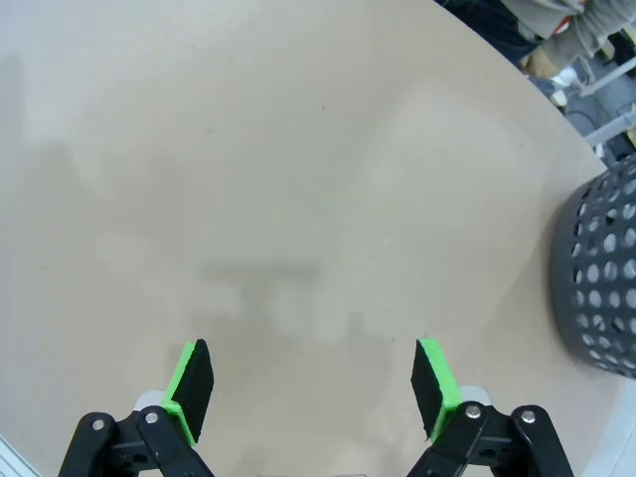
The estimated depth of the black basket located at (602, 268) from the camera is 21.2 cm.
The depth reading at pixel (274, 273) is 24.7 cm.
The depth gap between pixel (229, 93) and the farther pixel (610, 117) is 125.1 cm.
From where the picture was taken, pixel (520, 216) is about 29.0 cm away.
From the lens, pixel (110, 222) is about 22.9 cm away.
